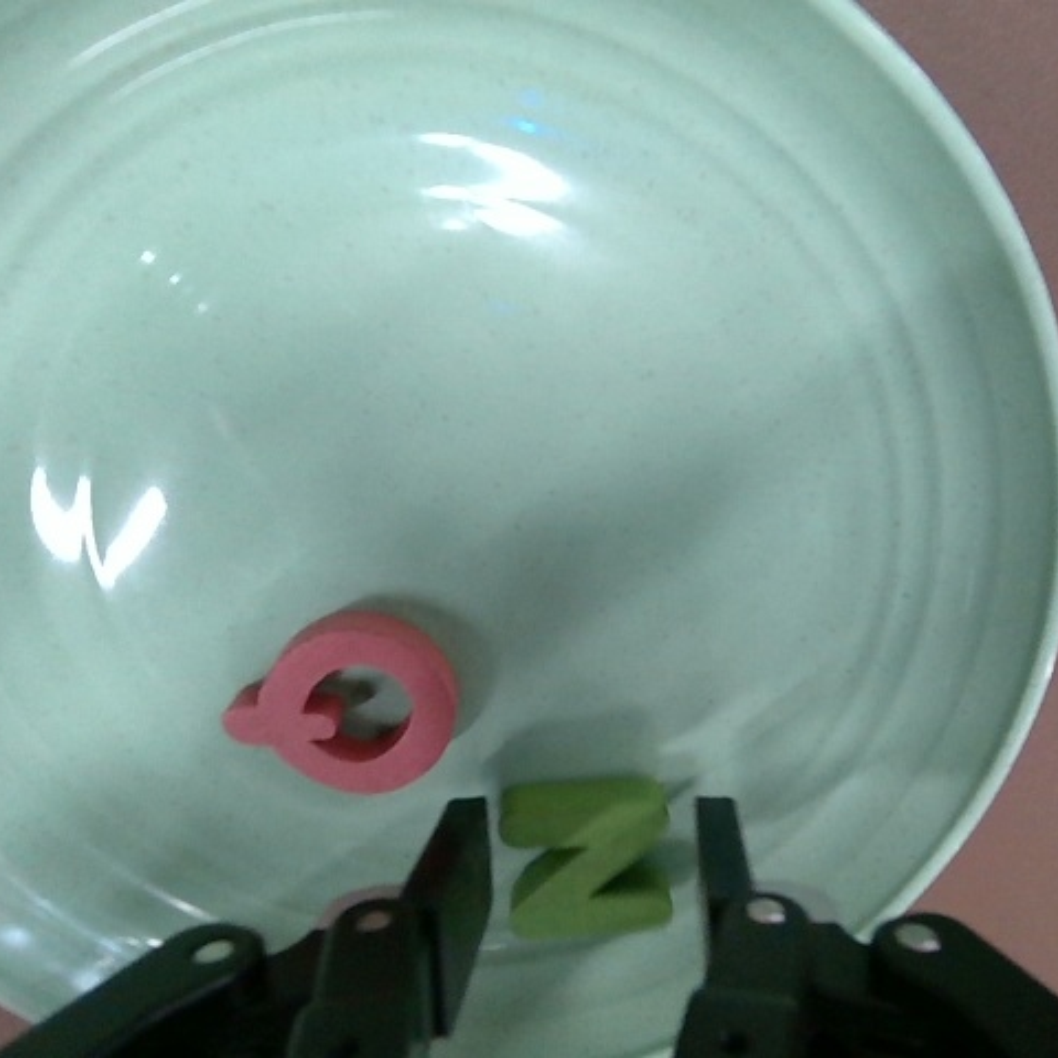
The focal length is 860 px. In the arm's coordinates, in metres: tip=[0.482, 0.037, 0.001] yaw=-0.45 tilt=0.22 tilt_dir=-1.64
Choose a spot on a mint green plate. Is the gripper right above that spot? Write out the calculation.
Mint green plate: pixel (605, 340)
Going straight down, the gripper lands at: (590, 842)
Offset right in the picture ≈ 0.006 m
Offset up in the picture ≈ 0.094 m
Picture right, in the arm's axes = (cos(yaw), sin(yaw)) = (cos(-0.45), sin(-0.45)) = (0.900, -0.435)
Picture up, in the arm's axes = (-sin(yaw), cos(yaw)) = (0.435, 0.900)
Move = offset right × picture right + offset up × picture up = 0.006 × (0.900, -0.435) + 0.094 × (0.435, 0.900) = (0.046, 0.082) m
New position = tip + move = (0.482, 0.037) + (0.046, 0.082) = (0.528, 0.119) m
Length of the move = √(0.046² + 0.082²) = 0.094 m
Lined up (within 0.02 m)? 0.094 ≥ 0.02, so no
